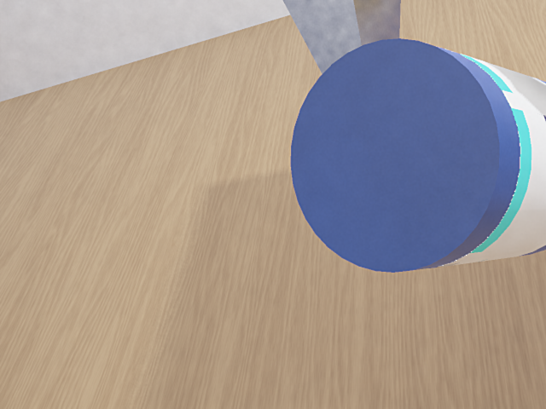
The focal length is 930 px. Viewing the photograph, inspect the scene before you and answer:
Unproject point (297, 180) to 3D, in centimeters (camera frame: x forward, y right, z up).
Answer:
(27.1, 0.7, 0.7)

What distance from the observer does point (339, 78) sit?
0.860 feet

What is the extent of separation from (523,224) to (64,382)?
189.0 centimetres

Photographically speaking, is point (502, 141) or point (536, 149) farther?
point (536, 149)

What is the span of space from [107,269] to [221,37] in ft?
4.85

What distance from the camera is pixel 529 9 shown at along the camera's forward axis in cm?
300.5

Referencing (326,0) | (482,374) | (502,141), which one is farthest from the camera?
(482,374)

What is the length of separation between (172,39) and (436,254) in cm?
345.0

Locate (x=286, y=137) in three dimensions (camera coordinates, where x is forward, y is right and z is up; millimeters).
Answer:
(2728, 39, 197)

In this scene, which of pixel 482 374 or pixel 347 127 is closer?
pixel 347 127

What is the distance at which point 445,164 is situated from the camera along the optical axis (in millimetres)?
244

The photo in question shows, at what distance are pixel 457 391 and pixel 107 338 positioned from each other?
84.4 centimetres

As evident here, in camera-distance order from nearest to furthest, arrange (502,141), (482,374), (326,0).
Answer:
1. (502,141)
2. (326,0)
3. (482,374)

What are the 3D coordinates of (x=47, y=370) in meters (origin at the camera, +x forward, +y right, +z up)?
(2.094, -0.509, -0.375)

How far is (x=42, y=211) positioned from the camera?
9.078ft

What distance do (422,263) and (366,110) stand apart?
0.149 ft

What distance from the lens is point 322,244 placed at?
2.21 metres

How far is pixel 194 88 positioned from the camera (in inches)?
127.52

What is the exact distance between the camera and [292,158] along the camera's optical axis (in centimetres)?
27.2

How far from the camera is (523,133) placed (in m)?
0.25

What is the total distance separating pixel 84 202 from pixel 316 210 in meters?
2.54

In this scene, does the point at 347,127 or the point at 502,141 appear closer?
the point at 502,141

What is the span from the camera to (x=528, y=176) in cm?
25.4
